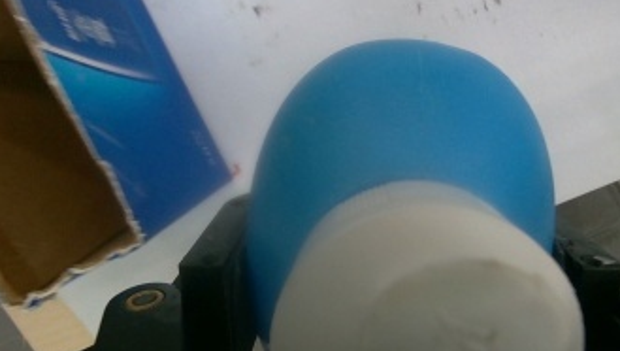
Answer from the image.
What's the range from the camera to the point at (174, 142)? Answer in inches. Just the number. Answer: 12
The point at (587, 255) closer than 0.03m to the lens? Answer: Nope.
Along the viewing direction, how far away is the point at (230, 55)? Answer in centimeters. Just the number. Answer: 36
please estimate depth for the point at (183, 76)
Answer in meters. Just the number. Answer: 0.36
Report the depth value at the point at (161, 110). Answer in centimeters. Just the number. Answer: 30
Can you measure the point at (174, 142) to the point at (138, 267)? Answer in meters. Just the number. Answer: 0.17
